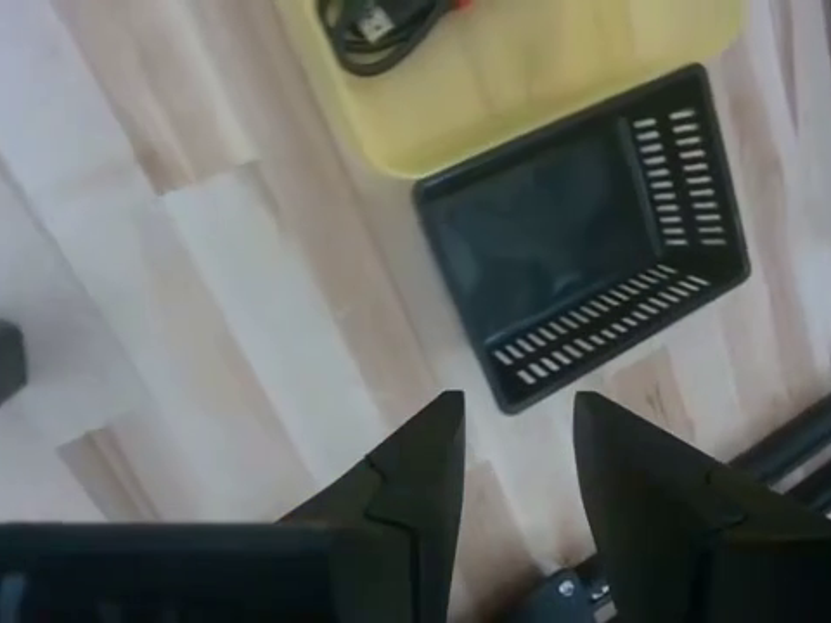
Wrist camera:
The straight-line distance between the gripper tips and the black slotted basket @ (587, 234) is 22.1 cm.
